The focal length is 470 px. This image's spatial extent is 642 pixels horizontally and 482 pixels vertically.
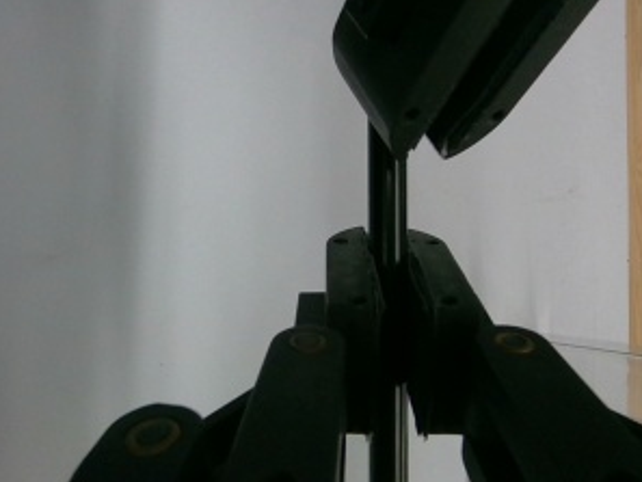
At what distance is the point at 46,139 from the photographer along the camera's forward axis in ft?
0.512

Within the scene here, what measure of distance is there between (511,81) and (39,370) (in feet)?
0.519

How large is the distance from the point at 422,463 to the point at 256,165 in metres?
0.178

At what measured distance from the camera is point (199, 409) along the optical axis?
0.596ft

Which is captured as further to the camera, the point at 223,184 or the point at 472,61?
the point at 223,184

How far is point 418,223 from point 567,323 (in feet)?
0.545

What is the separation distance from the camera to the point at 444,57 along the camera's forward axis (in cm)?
6.6

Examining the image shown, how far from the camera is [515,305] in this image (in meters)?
0.299

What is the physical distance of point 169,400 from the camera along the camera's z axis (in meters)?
0.175

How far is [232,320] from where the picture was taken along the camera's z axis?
0.624ft

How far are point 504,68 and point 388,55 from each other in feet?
0.060

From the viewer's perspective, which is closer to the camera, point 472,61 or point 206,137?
point 472,61

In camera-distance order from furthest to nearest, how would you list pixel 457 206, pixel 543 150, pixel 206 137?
pixel 543 150 > pixel 457 206 > pixel 206 137

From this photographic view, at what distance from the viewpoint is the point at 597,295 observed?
360mm

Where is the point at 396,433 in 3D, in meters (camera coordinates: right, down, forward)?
(0.014, 0.035, 0.086)

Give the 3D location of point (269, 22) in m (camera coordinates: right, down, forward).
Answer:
(-0.022, -0.095, 0.204)

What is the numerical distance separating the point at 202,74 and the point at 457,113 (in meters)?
0.135

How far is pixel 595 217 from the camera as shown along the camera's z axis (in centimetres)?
36.2

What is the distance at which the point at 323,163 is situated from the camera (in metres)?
0.217

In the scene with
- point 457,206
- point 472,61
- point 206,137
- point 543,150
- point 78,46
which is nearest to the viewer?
point 472,61

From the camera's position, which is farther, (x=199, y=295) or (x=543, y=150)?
(x=543, y=150)

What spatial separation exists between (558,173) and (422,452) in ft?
0.718

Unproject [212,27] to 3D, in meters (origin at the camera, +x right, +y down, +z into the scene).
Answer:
(-0.043, -0.086, 0.189)
